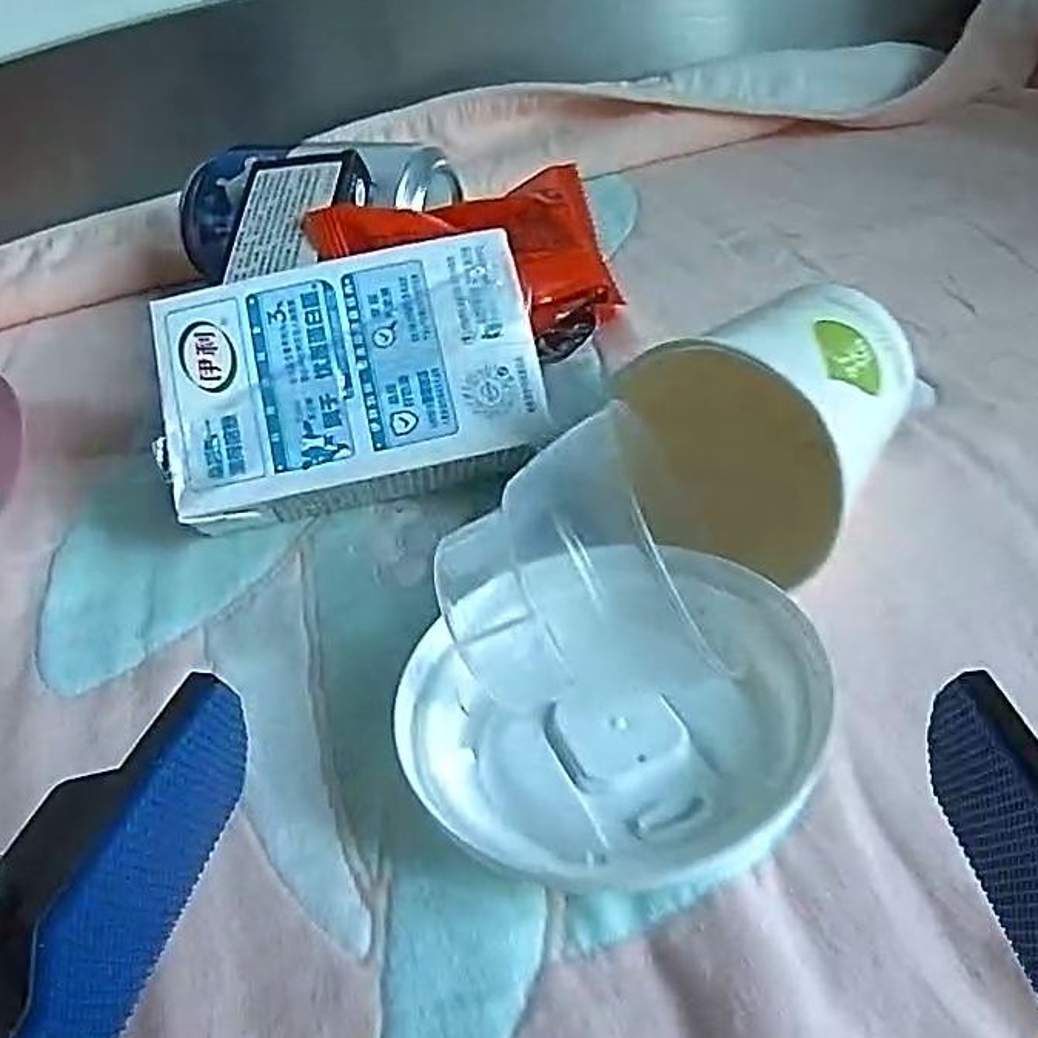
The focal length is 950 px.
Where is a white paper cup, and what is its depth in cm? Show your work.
Location: (773, 411)
Opposite edges: (734, 321), (827, 556)
Span in the image = √((827 − 734)² + (556 − 321)²) = 253 px
Physical span ≈ 5.7 cm
Depth = focal length × physical span ÷ span in the image = 950 × 5.7 ÷ 253 = 21.4 cm
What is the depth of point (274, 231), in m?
0.314
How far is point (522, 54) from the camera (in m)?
0.497
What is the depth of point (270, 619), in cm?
24.4
